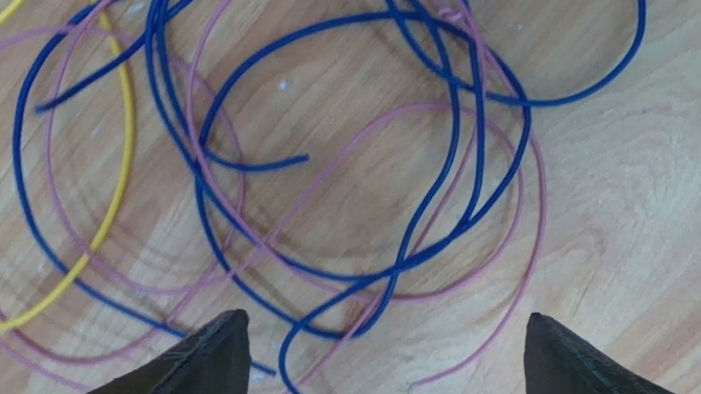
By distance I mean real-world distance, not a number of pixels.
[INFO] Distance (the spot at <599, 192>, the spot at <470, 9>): 6 cm
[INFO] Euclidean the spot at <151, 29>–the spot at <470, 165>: 9 cm
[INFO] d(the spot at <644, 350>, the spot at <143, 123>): 15 cm
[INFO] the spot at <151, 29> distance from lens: 17 cm
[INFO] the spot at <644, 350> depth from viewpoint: 19 cm
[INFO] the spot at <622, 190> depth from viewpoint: 18 cm
